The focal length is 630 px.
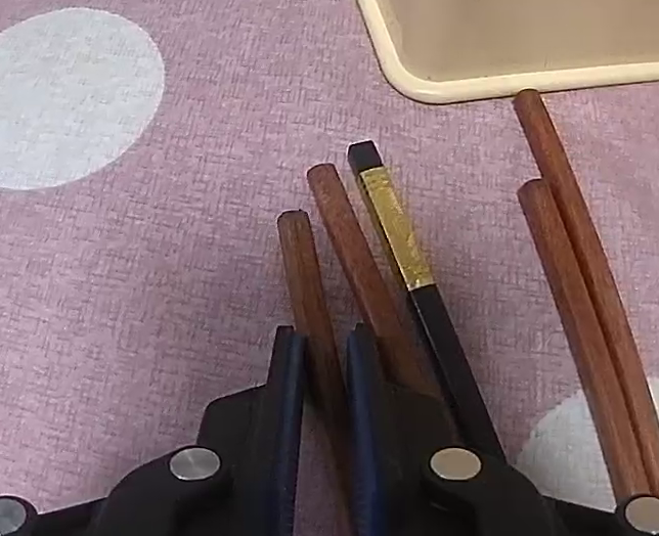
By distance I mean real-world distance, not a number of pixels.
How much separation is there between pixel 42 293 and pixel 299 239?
6.2 cm

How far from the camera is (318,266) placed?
0.465 ft

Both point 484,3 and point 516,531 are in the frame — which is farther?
point 484,3

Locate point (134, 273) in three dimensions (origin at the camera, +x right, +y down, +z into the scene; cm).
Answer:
(-4.4, 0.2, 13.9)

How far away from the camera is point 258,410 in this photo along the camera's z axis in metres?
0.097

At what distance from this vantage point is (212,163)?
153 mm

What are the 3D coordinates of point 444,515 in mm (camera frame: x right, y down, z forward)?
(15, 32, 76)

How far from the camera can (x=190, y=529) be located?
0.244 ft

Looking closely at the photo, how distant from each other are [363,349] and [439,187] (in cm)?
5.7

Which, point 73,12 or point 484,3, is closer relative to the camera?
point 484,3

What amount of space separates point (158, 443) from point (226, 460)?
1.79 inches

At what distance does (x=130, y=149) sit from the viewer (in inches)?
6.05

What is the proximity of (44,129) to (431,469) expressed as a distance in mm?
134

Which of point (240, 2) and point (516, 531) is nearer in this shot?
point (516, 531)

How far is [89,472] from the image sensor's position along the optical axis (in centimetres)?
11.9

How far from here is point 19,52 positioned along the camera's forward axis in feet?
0.552

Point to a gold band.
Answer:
[406,236]

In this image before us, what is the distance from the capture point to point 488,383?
0.433 feet
